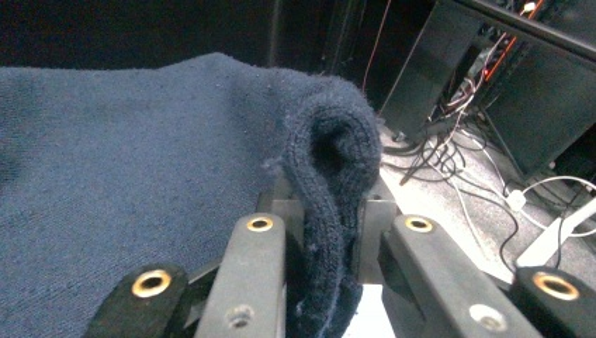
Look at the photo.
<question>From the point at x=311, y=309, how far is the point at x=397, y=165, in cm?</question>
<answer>146.4 centimetres</answer>
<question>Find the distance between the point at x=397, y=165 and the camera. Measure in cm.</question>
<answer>146.3 centimetres</answer>
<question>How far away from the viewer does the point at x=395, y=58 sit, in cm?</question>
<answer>115.0 centimetres</answer>
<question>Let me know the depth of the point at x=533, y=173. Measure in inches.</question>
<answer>50.3 inches</answer>
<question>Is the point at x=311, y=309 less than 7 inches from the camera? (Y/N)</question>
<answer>Y</answer>
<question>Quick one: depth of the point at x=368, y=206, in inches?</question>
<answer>3.1 inches</answer>
